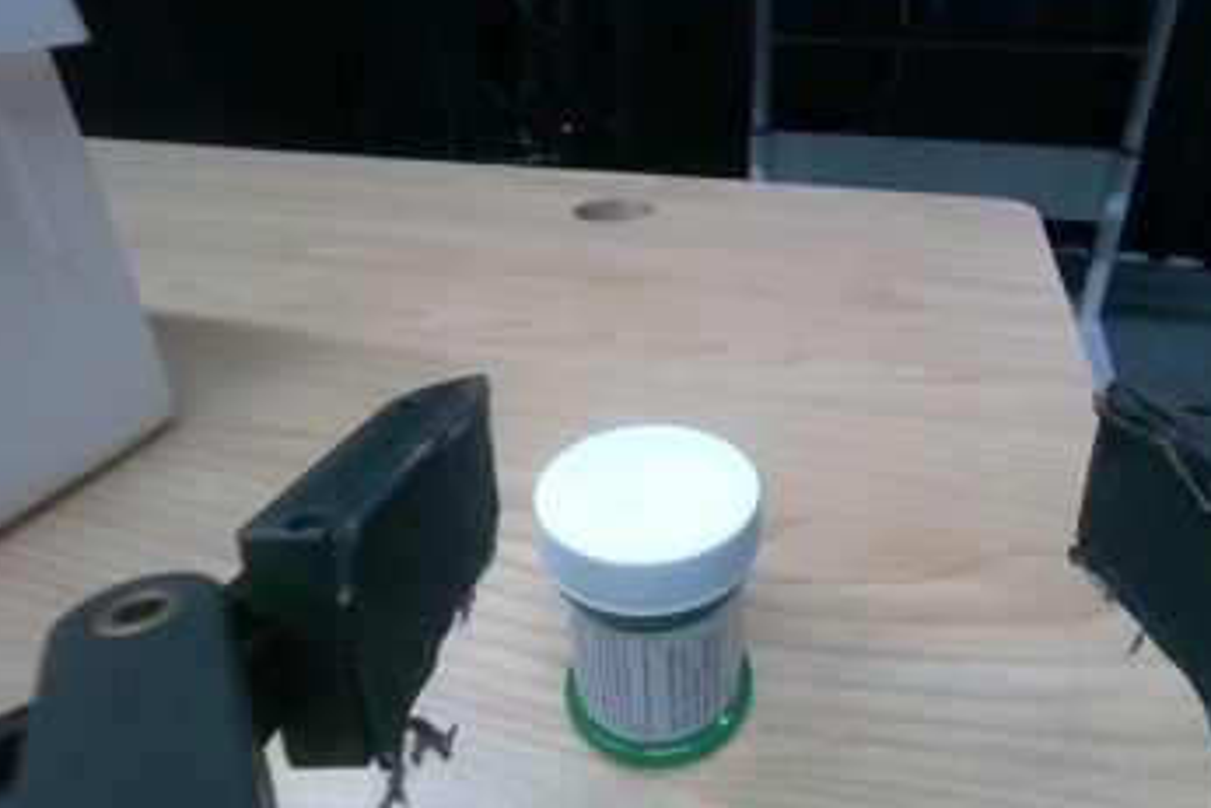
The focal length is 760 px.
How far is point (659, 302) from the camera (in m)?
0.34
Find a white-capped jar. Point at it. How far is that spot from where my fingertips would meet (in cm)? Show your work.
Where the fingertips would meet: at (772, 432), depth ≈ 11.2 cm
White-capped jar: at (649, 491), depth ≈ 13.5 cm
Ahead = object depth - fingertip depth = 13.5 - 11.2 = 2.3 cm
Right of the fingertips ≈ -2.0 cm
Down from the fingertips ≈ 1.2 cm
Straight-line distance = √(ahead² + right² + down²) = √(2.3² + (-2.0)² + 1.2²) = 3.3 cm
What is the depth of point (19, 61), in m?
0.19
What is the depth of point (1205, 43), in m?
1.82
